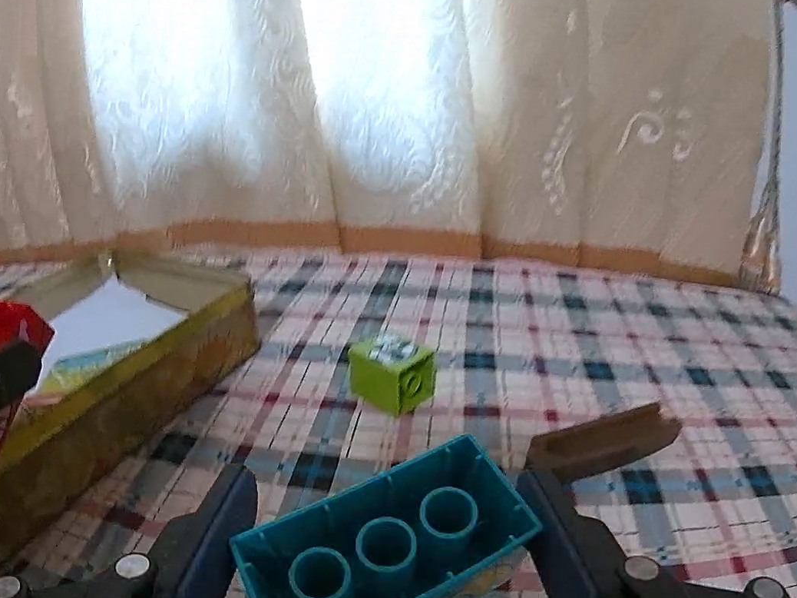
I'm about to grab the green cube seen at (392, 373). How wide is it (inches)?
That'd be about 2.0 inches.

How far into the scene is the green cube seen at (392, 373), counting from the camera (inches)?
9.9 inches from the camera.

